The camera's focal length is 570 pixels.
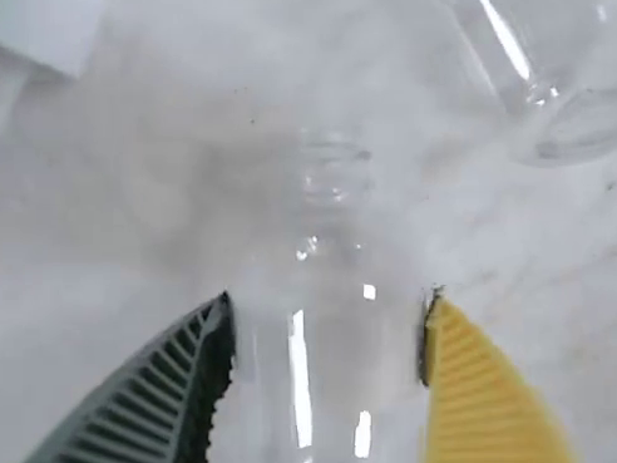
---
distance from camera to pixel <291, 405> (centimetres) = 14.3
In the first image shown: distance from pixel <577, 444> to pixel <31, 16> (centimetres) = 17.1
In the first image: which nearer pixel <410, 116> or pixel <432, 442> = pixel <432, 442>
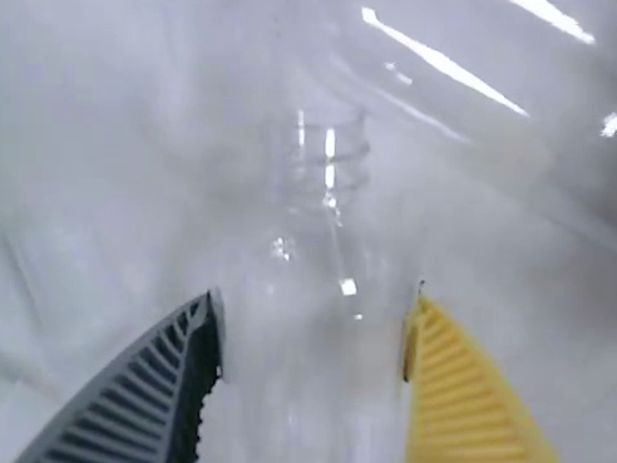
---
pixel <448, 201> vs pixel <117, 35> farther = pixel <448, 201>
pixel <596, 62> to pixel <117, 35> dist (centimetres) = 9.2
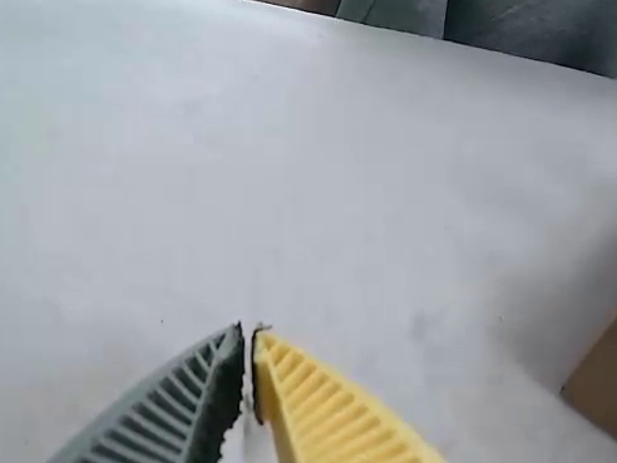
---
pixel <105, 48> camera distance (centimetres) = 32.5
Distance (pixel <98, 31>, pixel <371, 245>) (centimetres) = 21.5
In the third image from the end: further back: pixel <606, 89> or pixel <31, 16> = pixel <606, 89>
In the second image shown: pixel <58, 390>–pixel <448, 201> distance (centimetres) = 10.5
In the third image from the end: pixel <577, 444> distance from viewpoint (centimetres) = 16.4
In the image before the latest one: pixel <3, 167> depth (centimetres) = 11.2
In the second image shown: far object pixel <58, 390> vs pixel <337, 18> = pixel <58, 390>
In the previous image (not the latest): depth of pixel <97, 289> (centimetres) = 12.9
